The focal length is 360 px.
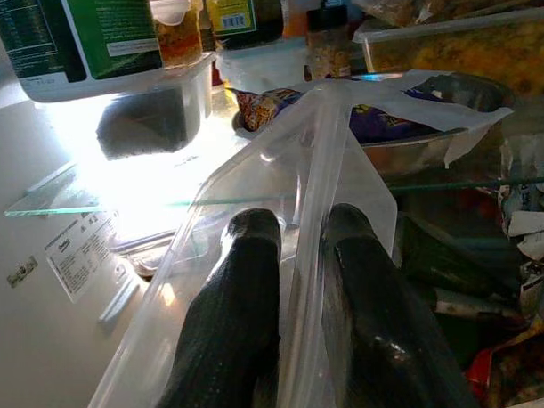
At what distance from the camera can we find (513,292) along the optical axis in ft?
0.950

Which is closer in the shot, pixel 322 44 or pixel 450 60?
pixel 450 60

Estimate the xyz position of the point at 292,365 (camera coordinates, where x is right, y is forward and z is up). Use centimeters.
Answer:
(0.4, 7.8, -3.5)

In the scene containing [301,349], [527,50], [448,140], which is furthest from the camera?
[527,50]

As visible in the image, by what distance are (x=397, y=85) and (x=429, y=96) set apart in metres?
0.035

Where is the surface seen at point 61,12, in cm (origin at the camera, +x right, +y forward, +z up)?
(-10.9, 18.3, 9.9)

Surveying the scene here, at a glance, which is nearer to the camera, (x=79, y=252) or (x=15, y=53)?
(x=15, y=53)

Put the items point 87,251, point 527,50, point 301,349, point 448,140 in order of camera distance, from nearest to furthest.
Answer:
point 301,349
point 448,140
point 527,50
point 87,251

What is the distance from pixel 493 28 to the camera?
24.9cm

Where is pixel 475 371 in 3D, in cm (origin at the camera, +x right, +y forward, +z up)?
(15.9, 28.0, -13.0)

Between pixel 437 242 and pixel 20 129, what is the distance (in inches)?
13.31

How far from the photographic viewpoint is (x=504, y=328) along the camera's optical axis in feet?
0.937

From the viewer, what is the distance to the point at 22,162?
0.823 feet

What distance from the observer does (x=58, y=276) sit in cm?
28.1

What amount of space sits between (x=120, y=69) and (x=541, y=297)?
12.82 inches

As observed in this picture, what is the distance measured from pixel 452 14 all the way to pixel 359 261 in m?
0.262

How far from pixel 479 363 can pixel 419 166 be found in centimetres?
19.6

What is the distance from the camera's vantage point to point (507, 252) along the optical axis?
29.4 cm

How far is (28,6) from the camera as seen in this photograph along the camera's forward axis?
182 millimetres

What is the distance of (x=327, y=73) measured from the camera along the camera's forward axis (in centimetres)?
33.4

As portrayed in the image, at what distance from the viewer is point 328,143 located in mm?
109

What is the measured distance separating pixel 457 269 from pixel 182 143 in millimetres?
245
